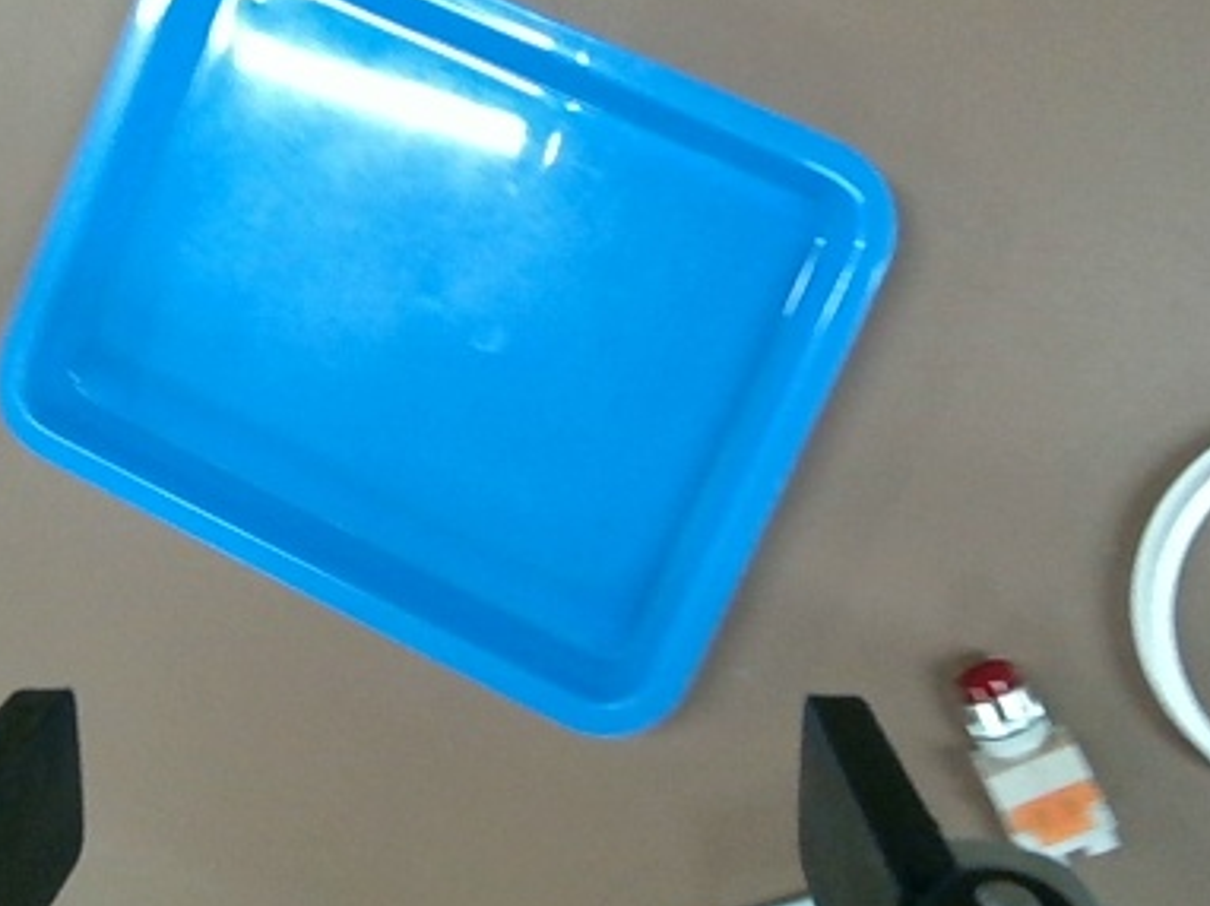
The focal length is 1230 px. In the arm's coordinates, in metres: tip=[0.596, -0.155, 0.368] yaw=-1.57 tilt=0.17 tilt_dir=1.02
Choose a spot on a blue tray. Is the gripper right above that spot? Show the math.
Blue tray: pixel (426, 299)
Spot straight below the gripper: (622, 442)
Offset right in the image ≈ -0.086 m
Offset up in the image ≈ 0.064 m
Image right, in the arm's axes = (cos(yaw), sin(yaw)) = (cos(-1.57), sin(-1.57)) = (0.001, -1.000)
Image up, in the arm's axes = (-sin(yaw), cos(yaw)) = (1.000, 0.001)
Move = offset right × image right + offset up × image up = -0.086 × (0.001, -1.000) + 0.064 × (1.000, 0.001) = (0.064, 0.086) m
New position = tip + move = (0.596, -0.155) + (0.064, 0.086) = (0.660, -0.069) m
Distance to move = √(0.064² + 0.086²) = 0.107 m
Lined up (within 0.02 m)? 0.107 ≥ 0.02, so no
